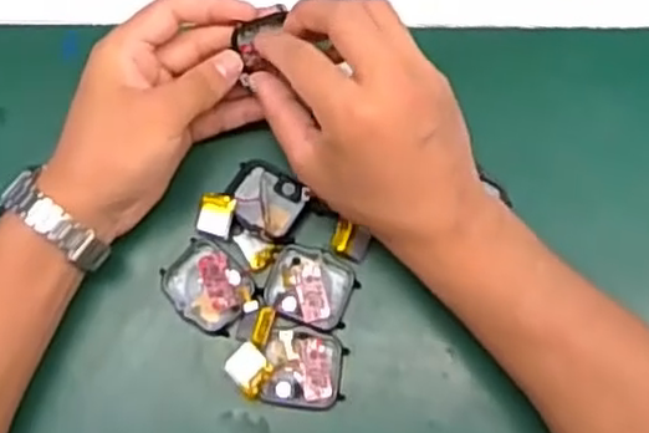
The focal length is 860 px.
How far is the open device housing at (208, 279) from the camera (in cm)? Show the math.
Opposite edges: (177, 257), (241, 315)
Real span ~ 4.6 cm
Span in the image = sqrt((241 - 177)**2 + (315 - 257)**2) = 86 px
Distance from the camera = focal length * real span / span in the image = 860 * 4.6 / 86 = 46.0 cm
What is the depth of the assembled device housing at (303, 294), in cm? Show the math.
Opposite edges: (269, 272), (349, 301)
Real span ~ 4.6 cm
Span in the image = sqrt((349 - 269)**2 + (301 - 272)**2) = 85 px
Distance from the camera = focal length * real span / span in the image = 860 * 4.6 / 85 = 46.5 cm
